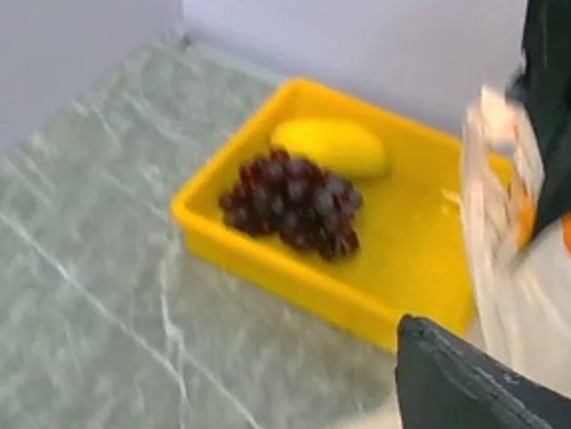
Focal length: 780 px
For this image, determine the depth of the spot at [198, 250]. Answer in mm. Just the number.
725
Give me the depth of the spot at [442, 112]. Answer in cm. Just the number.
93.6
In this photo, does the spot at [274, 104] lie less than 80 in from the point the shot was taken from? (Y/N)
Y
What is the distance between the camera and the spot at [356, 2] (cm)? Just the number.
89.7
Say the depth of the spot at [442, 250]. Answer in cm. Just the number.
77.5
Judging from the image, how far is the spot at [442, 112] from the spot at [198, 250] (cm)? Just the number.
37.0
